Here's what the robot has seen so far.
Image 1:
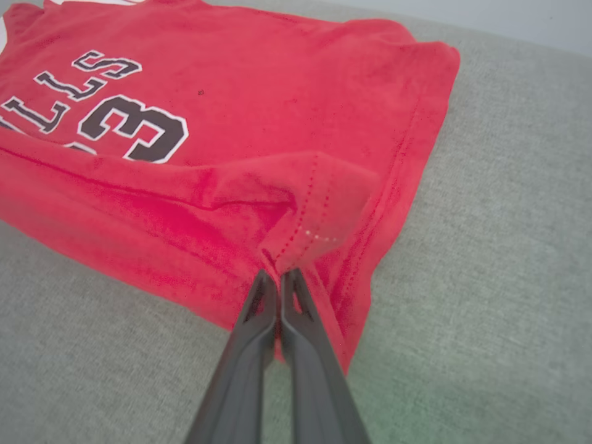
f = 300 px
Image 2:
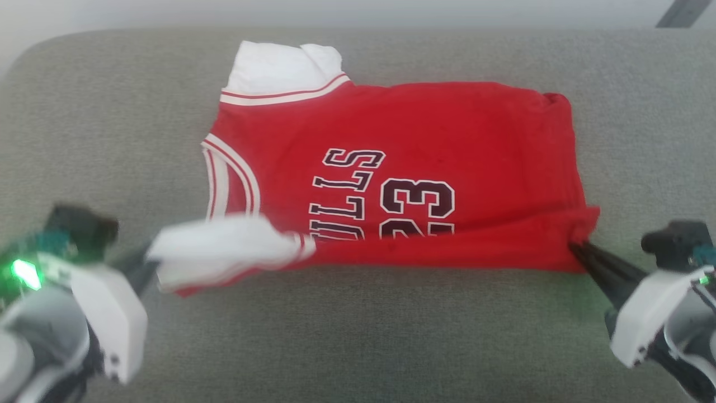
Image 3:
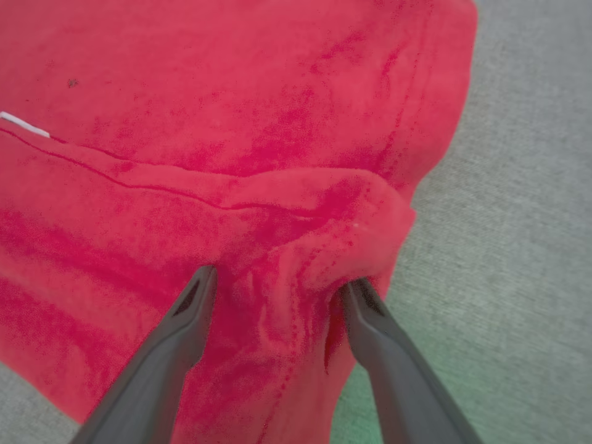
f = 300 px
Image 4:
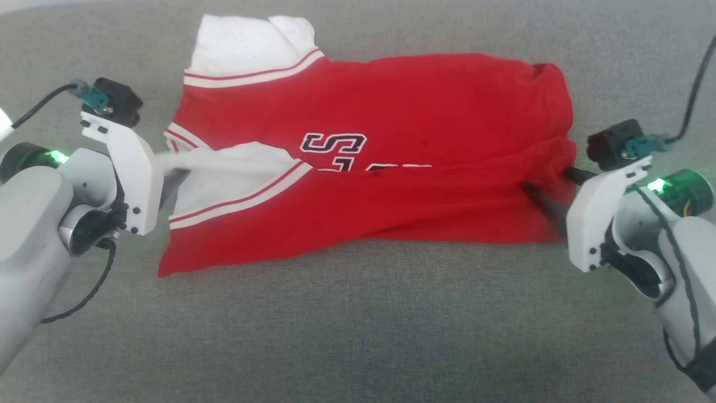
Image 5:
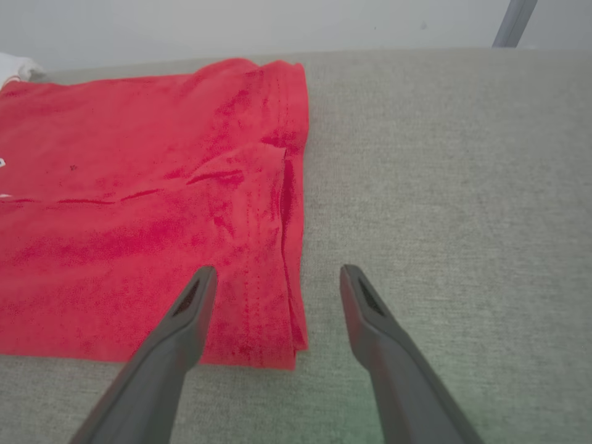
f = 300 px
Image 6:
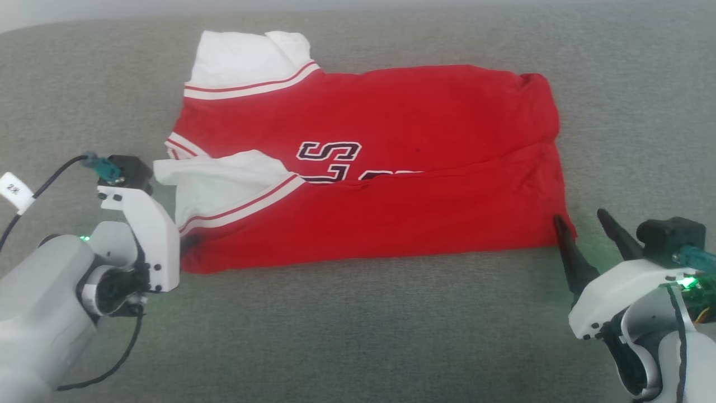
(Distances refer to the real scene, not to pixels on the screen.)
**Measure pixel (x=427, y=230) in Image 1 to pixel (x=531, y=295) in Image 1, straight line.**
Between pixel (x=427, y=230) in Image 1 and pixel (x=531, y=295) in Image 1, the distance is 5 cm.

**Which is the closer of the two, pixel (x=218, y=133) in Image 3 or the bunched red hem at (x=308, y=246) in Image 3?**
Looking at pixel (x=218, y=133) in Image 3 and the bunched red hem at (x=308, y=246) in Image 3, the camera sits closer to the bunched red hem at (x=308, y=246) in Image 3.

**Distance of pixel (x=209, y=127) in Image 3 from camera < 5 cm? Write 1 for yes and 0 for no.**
0

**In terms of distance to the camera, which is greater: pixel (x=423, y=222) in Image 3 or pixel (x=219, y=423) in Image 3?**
Out of pixel (x=423, y=222) in Image 3 and pixel (x=219, y=423) in Image 3, the one further from the camera is pixel (x=423, y=222) in Image 3.

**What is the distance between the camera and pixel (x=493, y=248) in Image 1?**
In camera coordinates, pixel (x=493, y=248) in Image 1 has a depth of 16 cm.

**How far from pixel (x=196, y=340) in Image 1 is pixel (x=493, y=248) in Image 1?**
The segment joining pixel (x=493, y=248) in Image 1 and pixel (x=196, y=340) in Image 1 has a length of 15 cm.

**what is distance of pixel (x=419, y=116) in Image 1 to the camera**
Measured from the camera, pixel (x=419, y=116) in Image 1 is 19 cm away.

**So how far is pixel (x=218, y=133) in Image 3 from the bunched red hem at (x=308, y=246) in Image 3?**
A straight line from pixel (x=218, y=133) in Image 3 to the bunched red hem at (x=308, y=246) in Image 3 would be 6 cm long.

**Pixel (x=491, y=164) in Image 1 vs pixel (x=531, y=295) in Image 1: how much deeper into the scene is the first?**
The difference in camera distance, pixel (x=491, y=164) in Image 1 minus pixel (x=531, y=295) in Image 1, is 4 cm.

